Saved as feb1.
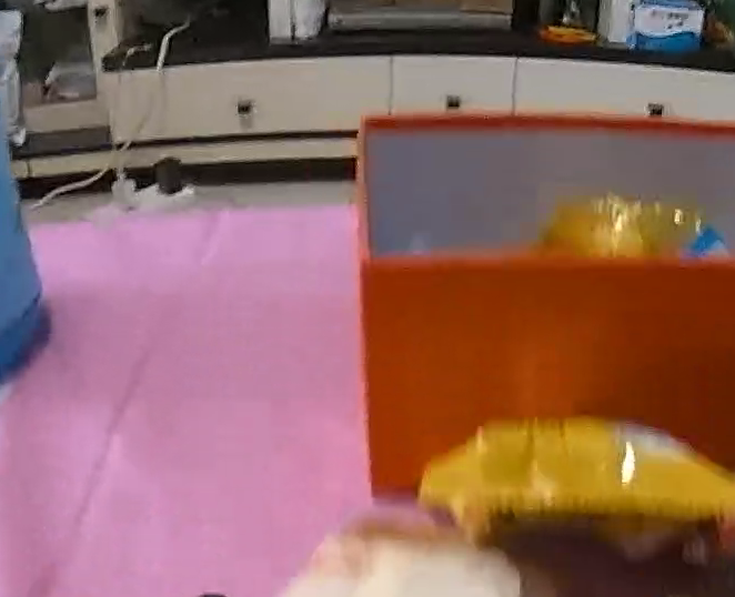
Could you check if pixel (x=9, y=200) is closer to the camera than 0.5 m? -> Yes.
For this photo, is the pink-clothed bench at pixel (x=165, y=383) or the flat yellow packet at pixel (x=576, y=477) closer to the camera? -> The flat yellow packet.
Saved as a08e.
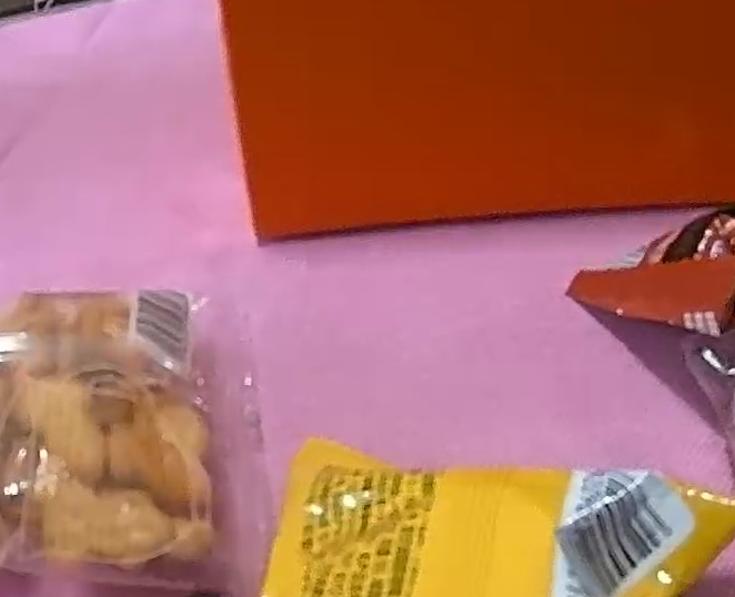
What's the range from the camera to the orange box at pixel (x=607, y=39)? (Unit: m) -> 0.219 m.
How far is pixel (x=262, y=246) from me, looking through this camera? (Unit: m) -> 0.258 m.
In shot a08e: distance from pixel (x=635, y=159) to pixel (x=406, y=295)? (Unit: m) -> 0.084 m.
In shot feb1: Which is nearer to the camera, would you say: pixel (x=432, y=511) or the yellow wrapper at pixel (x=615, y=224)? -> Pixel (x=432, y=511).
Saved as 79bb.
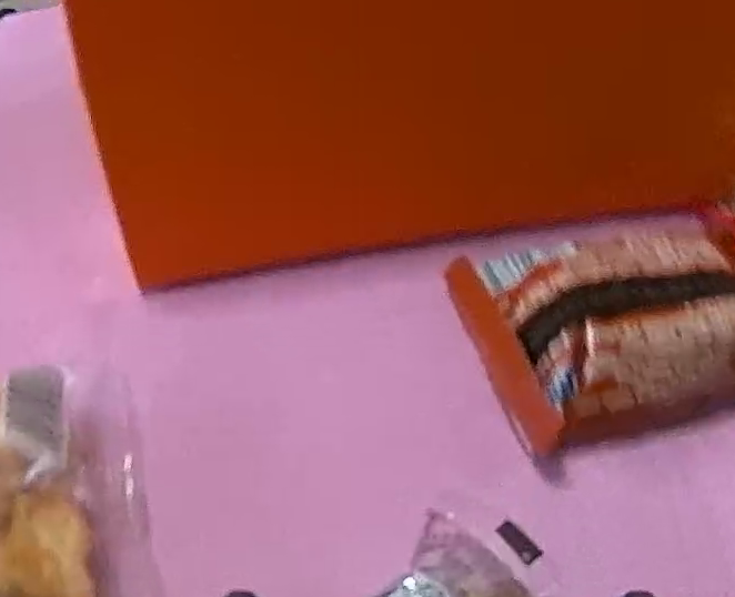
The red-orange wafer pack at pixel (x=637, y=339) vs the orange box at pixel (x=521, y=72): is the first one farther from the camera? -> No.
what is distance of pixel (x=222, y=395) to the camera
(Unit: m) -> 0.209 m.
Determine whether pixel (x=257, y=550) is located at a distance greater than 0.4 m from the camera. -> No.
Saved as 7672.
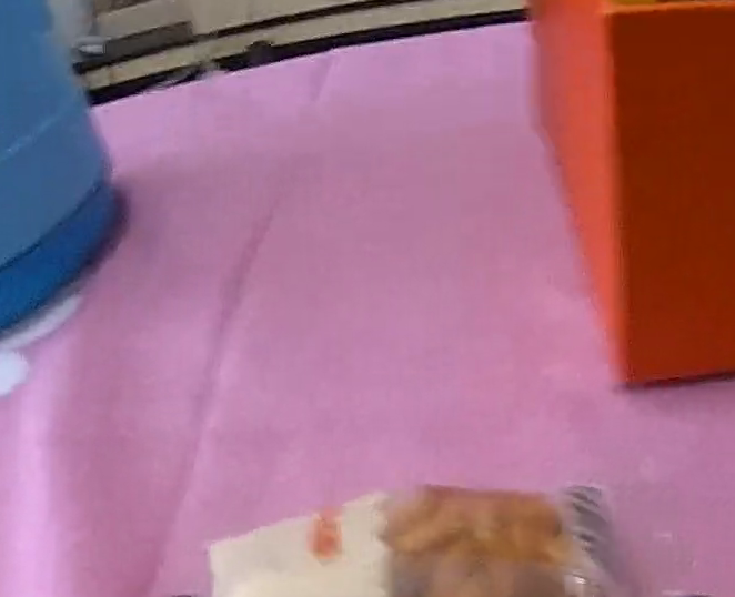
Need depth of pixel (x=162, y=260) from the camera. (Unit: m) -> 0.315 m.
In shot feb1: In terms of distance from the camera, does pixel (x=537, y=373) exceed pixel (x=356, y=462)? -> No.
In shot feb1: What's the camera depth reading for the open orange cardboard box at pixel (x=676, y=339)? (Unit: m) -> 0.278 m.
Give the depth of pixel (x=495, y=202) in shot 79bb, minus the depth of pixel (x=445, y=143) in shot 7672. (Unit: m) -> -0.098 m.
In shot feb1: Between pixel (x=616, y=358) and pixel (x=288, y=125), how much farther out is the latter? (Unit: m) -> 1.314 m.
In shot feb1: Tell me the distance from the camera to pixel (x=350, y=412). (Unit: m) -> 0.366 m.
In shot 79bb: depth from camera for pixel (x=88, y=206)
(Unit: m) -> 0.279 m.
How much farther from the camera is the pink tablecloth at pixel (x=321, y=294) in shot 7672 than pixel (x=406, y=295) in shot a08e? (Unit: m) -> 0.037 m.
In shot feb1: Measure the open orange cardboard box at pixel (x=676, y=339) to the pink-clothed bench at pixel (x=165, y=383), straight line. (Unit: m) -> 0.236 m.
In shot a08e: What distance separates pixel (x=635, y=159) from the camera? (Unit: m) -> 0.246 m.
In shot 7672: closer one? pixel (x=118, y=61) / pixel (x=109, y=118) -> Pixel (x=109, y=118).
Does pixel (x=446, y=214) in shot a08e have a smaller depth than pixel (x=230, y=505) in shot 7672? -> No.
